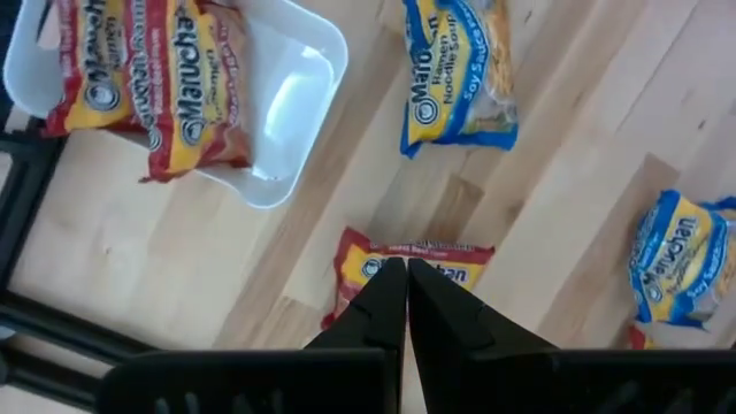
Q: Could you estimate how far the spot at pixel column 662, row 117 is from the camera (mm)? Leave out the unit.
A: 369
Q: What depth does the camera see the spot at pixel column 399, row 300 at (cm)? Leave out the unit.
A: 8
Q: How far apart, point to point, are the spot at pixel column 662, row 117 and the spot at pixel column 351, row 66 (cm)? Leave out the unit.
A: 31
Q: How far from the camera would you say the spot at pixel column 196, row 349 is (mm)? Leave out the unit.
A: 368
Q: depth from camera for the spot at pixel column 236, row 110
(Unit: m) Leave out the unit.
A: 0.28
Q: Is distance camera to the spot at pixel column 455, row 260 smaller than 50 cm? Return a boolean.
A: True
